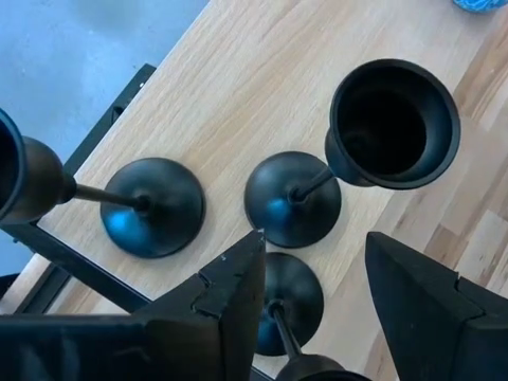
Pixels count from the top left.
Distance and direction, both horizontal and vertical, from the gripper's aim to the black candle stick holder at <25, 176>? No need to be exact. left: 67 mm, then up: 34 mm
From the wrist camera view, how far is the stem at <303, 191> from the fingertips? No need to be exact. roughly 98 mm
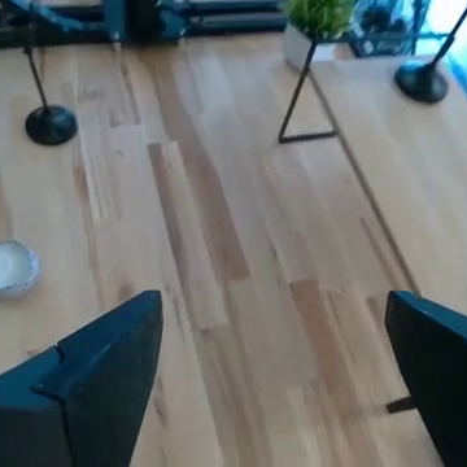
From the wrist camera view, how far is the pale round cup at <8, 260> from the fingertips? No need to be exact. roughly 447 mm
